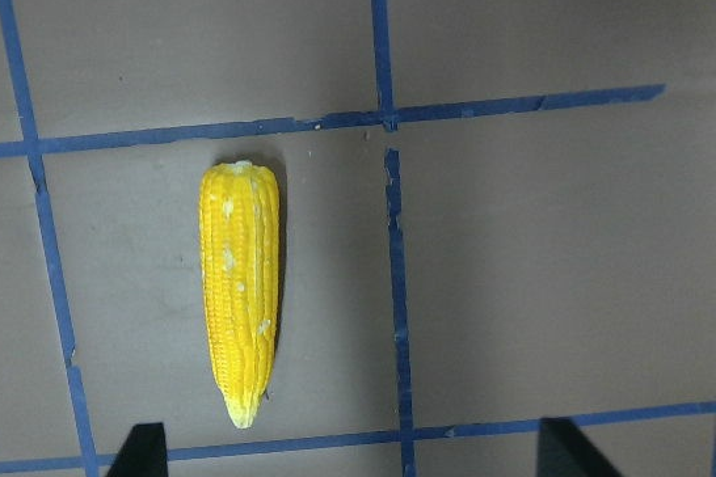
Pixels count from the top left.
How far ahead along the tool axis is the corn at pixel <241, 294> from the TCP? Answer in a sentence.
Projected onto the approach axis, the distance from the fingertips to the corn at pixel <241, 294> comes to 23.2 cm.
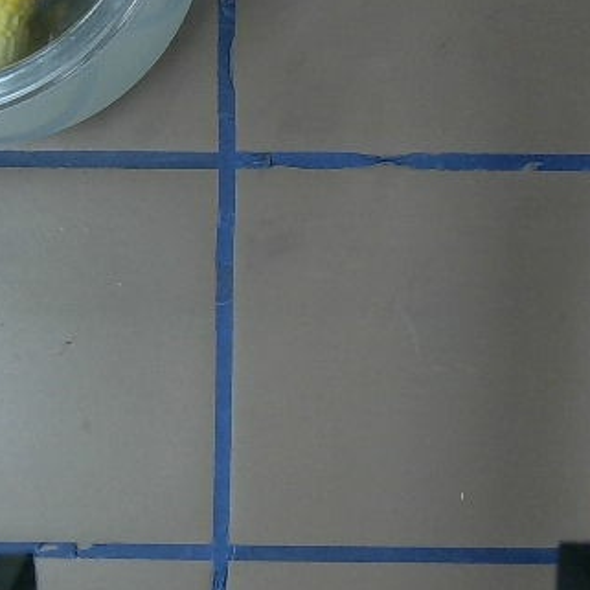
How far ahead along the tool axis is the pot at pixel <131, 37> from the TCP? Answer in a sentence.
Projected onto the approach axis, the distance from the fingertips to the pot at pixel <131, 37> comes to 24.5 cm.
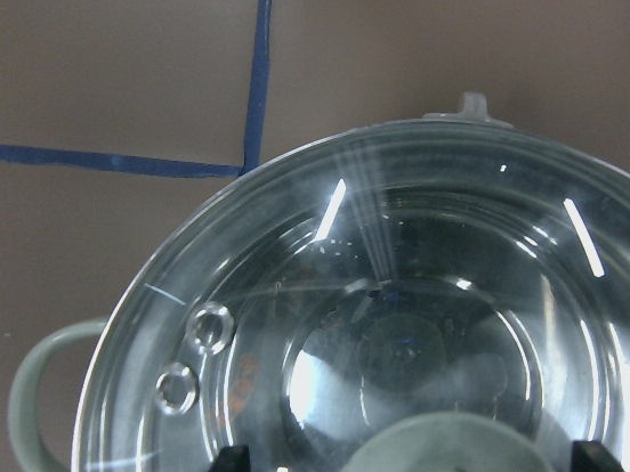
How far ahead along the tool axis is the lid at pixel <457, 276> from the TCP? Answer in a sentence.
Projected onto the approach axis, the distance from the fingertips to the lid at pixel <457, 276> comes to 11.2 cm.
